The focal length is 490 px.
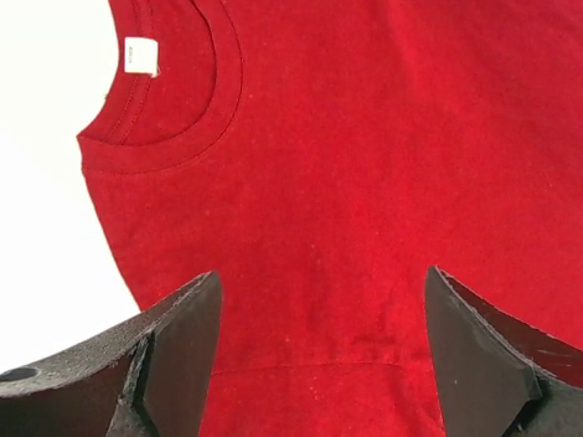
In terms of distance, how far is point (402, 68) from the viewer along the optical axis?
1.295 ft

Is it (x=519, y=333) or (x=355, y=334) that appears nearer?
(x=519, y=333)

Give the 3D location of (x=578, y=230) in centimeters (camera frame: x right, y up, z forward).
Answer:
(25.7, -1.0, 41.6)

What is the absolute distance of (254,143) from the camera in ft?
1.170

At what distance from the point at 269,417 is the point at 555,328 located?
25.0cm

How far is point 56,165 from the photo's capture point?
1.067 ft

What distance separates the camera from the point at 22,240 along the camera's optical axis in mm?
314

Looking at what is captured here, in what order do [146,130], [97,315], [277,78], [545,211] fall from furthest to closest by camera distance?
[545,211] → [277,78] → [146,130] → [97,315]

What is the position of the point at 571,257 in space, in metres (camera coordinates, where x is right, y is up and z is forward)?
(0.246, -0.034, 0.409)

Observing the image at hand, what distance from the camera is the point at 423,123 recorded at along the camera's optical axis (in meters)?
0.393

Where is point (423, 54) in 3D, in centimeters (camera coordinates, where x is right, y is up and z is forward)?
(11.2, 13.9, 40.3)

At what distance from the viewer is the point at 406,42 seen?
40.0 cm

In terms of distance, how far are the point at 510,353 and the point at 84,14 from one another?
0.360 m

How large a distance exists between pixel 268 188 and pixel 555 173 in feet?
0.859

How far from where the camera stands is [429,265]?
37.5 cm

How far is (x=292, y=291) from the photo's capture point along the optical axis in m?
0.346

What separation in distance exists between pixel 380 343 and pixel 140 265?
0.584 ft

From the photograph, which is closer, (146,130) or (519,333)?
(519,333)

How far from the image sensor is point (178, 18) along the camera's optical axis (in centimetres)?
35.9

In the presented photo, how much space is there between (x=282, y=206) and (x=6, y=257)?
0.583 feet

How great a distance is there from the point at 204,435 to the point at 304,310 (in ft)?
0.340

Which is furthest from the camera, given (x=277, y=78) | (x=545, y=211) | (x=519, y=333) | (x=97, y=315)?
(x=545, y=211)

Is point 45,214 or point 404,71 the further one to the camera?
point 404,71
